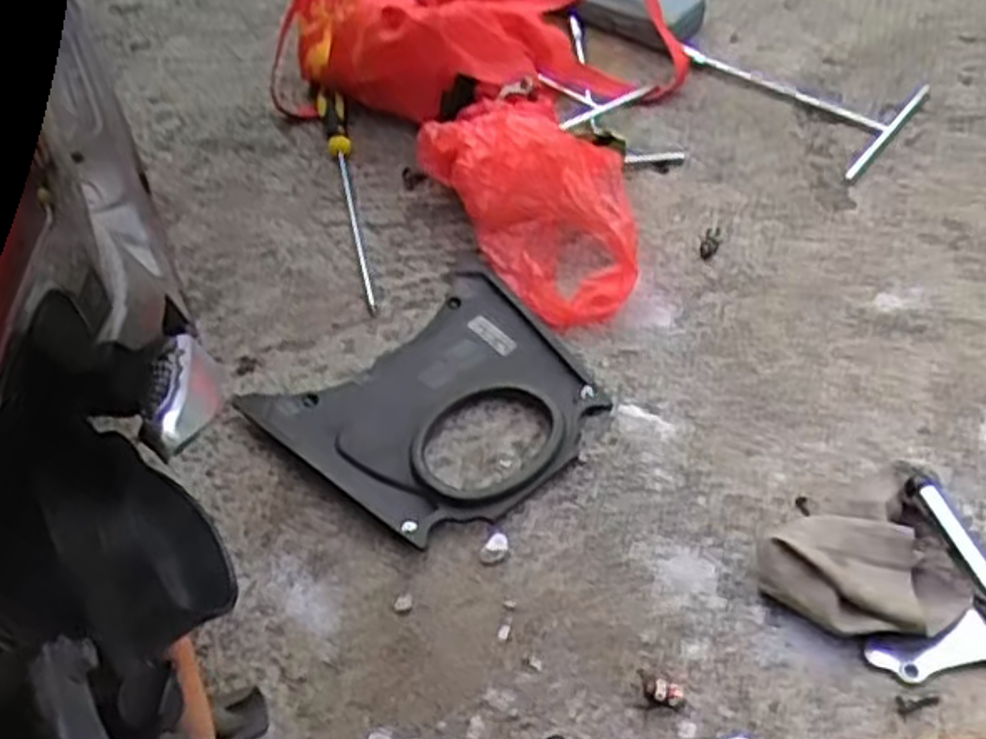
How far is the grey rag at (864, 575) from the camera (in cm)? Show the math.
Opposite edges: (758, 588), (971, 588)
Actual size ≈ 15.7 cm
Apparent size = 971 - 758 = 213 px
Focal length ≈ 1030 px
Depth = focal length * actual size / apparent size = 1030 * 15.7 / 213 = 75.9 cm
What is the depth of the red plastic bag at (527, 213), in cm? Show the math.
Opposite edges: (471, 108), (616, 314)
Actual size ≈ 24.9 cm
Apparent size = sqrt((616 - 471)^2 + (314 - 108)^2) = 252 px
Depth = focal length * actual size / apparent size = 1030 * 24.9 / 252 = 101.8 cm
